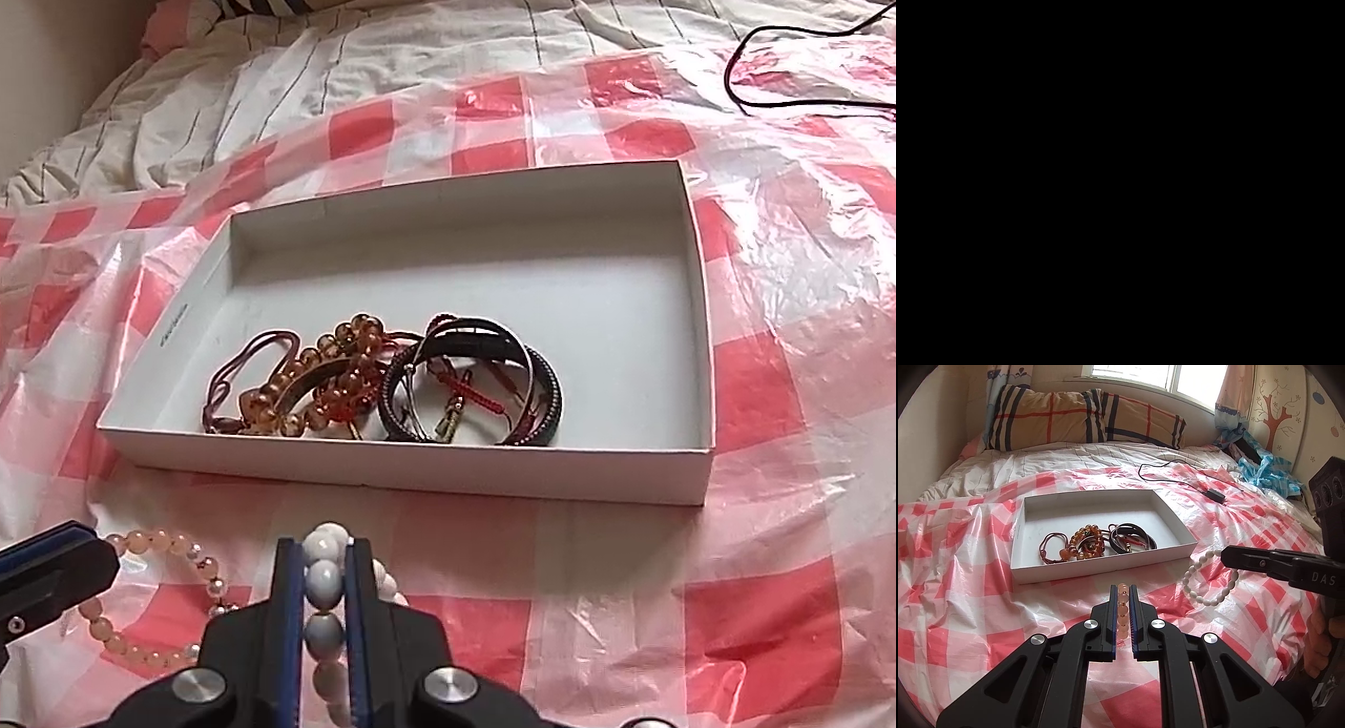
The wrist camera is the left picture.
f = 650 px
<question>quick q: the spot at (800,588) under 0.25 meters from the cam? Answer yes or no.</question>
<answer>Yes</answer>
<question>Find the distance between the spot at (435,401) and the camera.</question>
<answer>About 29.8 centimeters.</answer>
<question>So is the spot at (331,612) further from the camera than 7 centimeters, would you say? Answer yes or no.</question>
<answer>Yes</answer>
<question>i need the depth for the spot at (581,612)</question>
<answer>21.5 centimeters.</answer>
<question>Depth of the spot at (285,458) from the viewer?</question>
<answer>Estimated at 27.1 centimeters.</answer>
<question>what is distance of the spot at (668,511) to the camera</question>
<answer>About 23.3 centimeters from the camera.</answer>
